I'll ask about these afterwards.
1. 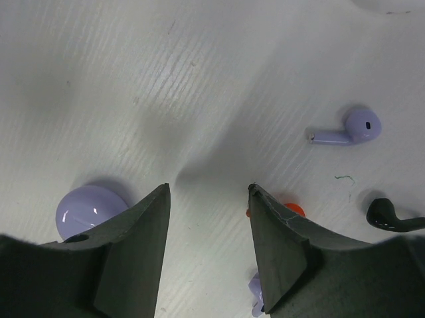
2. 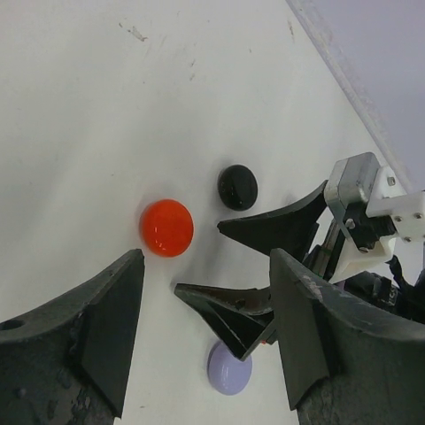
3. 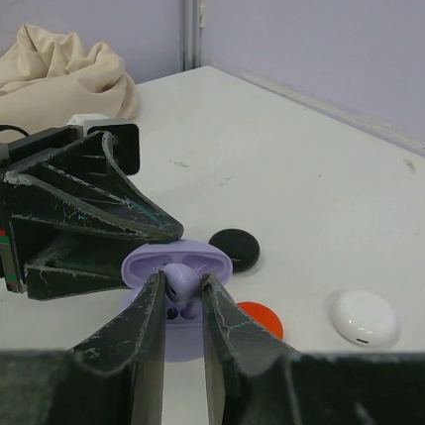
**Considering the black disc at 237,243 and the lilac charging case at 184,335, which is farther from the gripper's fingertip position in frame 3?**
The black disc.

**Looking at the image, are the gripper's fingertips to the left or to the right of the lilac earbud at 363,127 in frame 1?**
Left.

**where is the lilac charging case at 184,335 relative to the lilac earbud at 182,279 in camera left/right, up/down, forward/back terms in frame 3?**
0.1 centimeters to the right, 2.5 centimeters down and 1.4 centimeters forward.

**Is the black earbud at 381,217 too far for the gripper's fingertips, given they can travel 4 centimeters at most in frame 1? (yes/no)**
Yes.

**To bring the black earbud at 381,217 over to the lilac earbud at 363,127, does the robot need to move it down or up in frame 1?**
Up.

